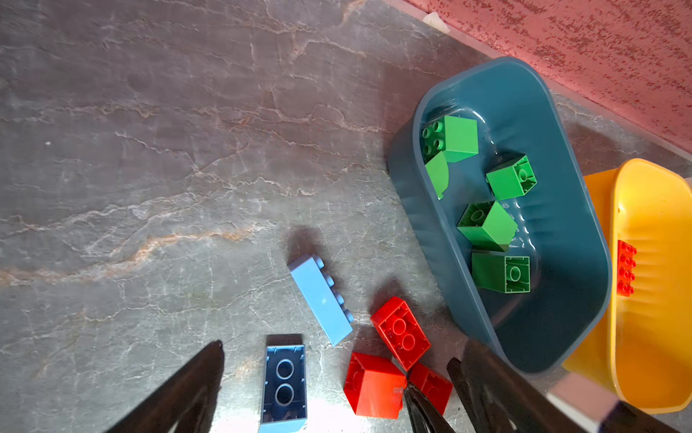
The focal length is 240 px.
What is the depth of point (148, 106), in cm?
18.6
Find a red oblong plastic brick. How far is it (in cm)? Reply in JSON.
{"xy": [397, 327], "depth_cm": 22.0}
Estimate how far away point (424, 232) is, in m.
0.217
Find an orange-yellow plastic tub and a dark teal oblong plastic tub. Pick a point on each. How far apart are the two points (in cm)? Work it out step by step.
Orange-yellow plastic tub: pixel (628, 200), depth ≈ 33.6 cm
Dark teal oblong plastic tub: pixel (537, 325), depth ≈ 24.7 cm
Difference across the image ≈ 23.3 cm
Depth difference = 33.6 − 24.7 = 8.9 cm
Distance = √(difference across the image² + depth difference²) = √(23.3² + 8.9²) = 24.9 cm
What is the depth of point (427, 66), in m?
0.268
